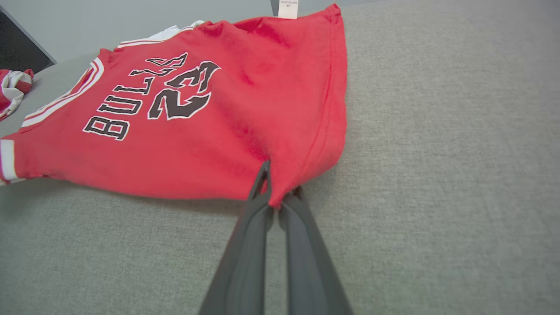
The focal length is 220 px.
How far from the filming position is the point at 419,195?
0.131 meters

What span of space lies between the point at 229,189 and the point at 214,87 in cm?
11.3

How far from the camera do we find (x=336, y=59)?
210 mm

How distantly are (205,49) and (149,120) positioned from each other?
5.24 inches

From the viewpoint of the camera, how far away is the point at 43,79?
1.324 feet

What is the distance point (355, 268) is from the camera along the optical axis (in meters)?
0.117

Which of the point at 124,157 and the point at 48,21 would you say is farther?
the point at 48,21

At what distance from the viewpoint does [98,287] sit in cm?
14.3

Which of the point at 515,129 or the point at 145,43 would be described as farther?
the point at 145,43

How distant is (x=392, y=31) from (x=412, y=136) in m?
0.162

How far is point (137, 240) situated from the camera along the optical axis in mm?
154

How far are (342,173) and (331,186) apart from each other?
0.012 meters

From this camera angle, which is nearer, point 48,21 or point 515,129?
point 515,129

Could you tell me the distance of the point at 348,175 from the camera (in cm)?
14.8

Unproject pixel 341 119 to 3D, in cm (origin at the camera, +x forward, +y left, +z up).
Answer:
(15.1, -4.5, 2.5)

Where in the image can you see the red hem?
(280, 174)

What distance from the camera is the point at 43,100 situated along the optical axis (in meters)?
0.328

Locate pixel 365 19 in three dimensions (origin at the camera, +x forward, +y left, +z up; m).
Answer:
(0.278, -0.117, 0.180)
